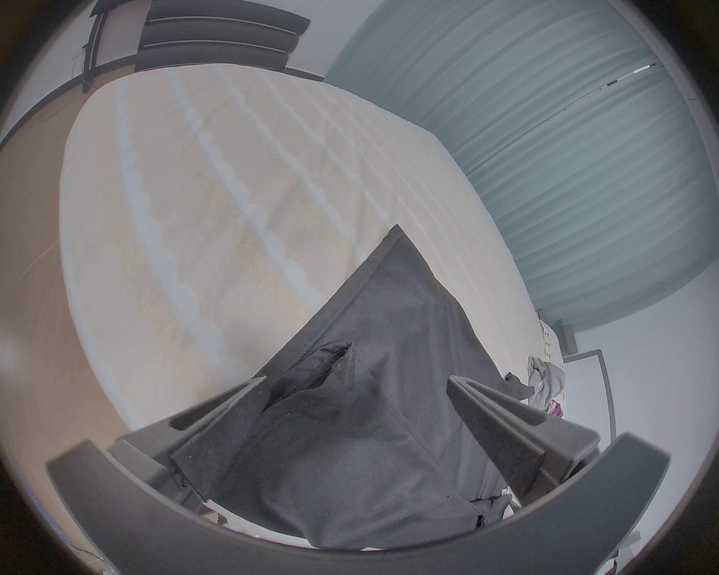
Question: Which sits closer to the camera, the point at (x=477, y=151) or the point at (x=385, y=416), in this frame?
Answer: The point at (x=385, y=416)

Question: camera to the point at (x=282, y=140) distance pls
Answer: About 19.1 cm

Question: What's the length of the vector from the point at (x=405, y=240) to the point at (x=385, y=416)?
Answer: About 19.6 cm

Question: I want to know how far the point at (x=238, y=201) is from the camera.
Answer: About 13.7 cm

